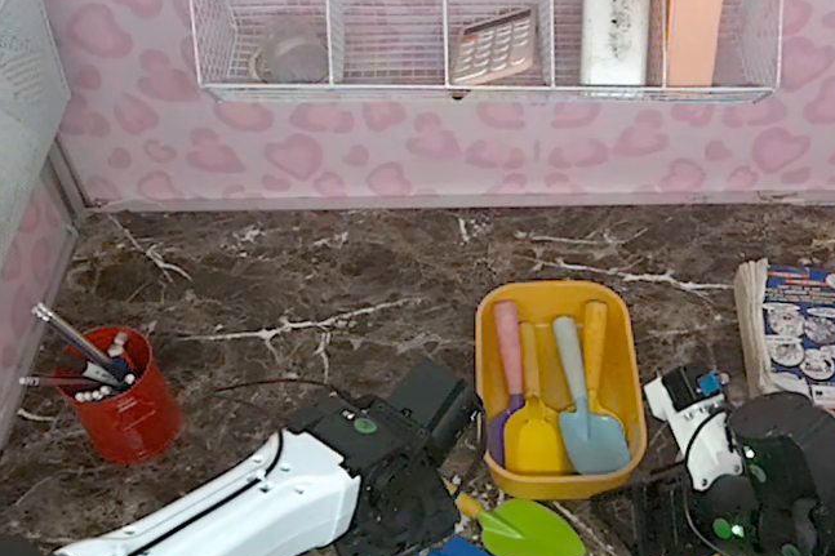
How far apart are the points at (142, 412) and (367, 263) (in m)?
0.34
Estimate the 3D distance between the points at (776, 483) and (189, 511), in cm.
37.3
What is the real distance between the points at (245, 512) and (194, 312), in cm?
64.2
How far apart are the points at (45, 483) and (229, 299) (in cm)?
28.1
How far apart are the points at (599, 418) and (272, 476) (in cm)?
51.0
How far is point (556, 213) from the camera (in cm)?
123.1
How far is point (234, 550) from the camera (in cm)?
51.8
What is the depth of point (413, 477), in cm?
65.2
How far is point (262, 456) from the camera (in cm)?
58.3
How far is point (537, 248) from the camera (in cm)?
119.2
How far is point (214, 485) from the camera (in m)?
0.55
